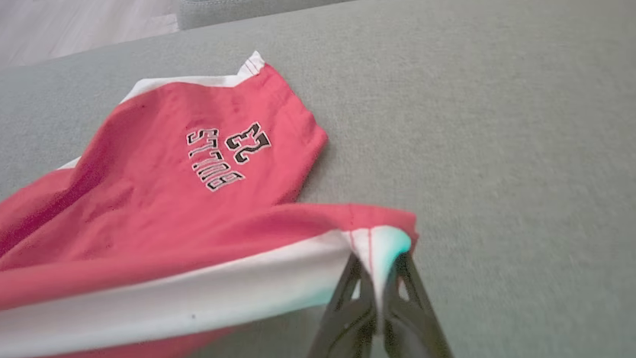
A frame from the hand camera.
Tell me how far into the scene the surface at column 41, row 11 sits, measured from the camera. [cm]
162.0 cm

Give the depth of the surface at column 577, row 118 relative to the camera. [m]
0.266 m

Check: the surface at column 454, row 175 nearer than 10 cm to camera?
Nope

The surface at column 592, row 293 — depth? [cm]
19.9 cm

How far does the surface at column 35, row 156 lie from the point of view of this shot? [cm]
40.1 cm

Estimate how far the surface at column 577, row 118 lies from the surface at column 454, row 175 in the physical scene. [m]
0.108 m

